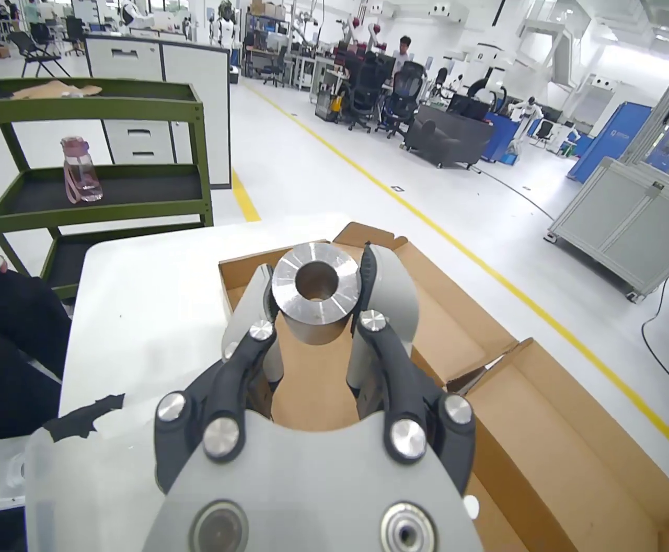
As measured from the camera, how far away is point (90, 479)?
240 mm

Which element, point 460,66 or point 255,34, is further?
point 255,34

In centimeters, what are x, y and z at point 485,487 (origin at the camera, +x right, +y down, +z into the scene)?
(19.9, 27.3, 28.4)

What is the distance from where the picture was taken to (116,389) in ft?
1.017

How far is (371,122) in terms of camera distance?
4.171 meters

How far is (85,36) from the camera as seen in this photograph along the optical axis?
1.090m

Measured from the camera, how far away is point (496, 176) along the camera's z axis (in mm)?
3351

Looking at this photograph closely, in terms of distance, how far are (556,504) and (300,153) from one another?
2.920 meters

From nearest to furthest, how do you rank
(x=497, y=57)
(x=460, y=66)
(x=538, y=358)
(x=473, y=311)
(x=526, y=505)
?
1. (x=526, y=505)
2. (x=538, y=358)
3. (x=473, y=311)
4. (x=497, y=57)
5. (x=460, y=66)

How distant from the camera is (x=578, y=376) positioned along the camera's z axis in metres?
1.136

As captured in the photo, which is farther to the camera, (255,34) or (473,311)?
(255,34)

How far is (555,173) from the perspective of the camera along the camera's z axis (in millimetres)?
4070

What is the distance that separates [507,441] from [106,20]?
7.011 m

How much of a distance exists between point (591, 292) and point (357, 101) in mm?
3647

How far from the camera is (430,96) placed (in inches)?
136.35

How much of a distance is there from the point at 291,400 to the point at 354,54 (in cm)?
437.7

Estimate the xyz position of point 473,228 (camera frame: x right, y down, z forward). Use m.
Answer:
(1.268, -0.326, 2.086)
